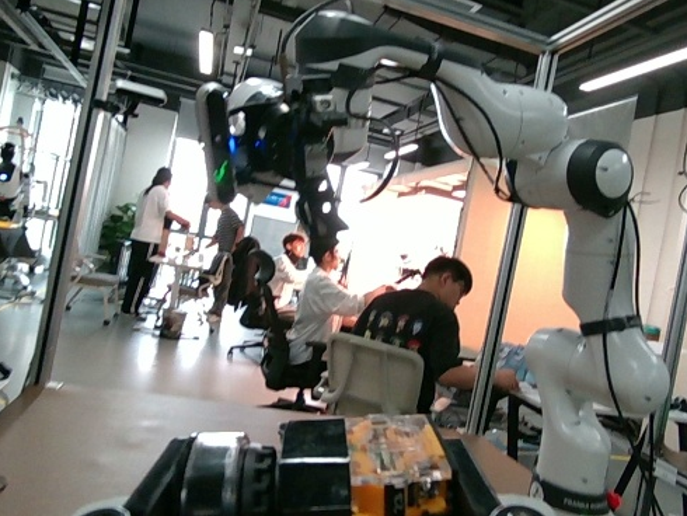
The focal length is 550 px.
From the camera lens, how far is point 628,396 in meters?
0.81

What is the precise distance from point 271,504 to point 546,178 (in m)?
0.75

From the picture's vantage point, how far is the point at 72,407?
1211 mm

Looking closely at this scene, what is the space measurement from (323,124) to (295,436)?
0.47 metres

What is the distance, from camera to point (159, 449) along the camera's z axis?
1083 mm

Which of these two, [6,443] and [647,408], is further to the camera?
[6,443]

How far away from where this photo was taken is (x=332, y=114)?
57.7 cm

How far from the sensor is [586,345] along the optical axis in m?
0.87

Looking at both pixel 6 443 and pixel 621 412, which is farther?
pixel 6 443

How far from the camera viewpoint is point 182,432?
1.20 m

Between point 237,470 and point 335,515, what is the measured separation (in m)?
0.03

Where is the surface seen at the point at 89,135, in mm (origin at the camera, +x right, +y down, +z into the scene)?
(-586, -283, 1255)

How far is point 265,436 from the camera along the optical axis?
1.26 meters

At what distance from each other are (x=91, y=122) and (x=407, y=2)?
33.83 inches

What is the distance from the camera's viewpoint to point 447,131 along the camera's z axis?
755 mm

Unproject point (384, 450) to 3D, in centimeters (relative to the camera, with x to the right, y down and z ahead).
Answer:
(1.0, 4.7, 13.3)

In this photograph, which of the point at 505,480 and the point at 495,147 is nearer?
the point at 495,147
